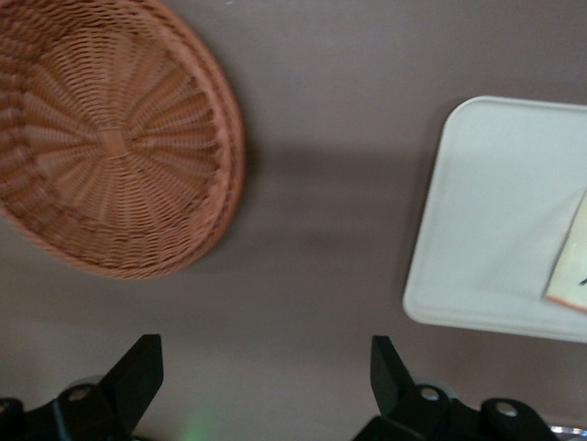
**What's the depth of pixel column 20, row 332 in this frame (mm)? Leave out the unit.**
516

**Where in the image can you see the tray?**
column 496, row 221

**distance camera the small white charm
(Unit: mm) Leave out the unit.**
not in this picture

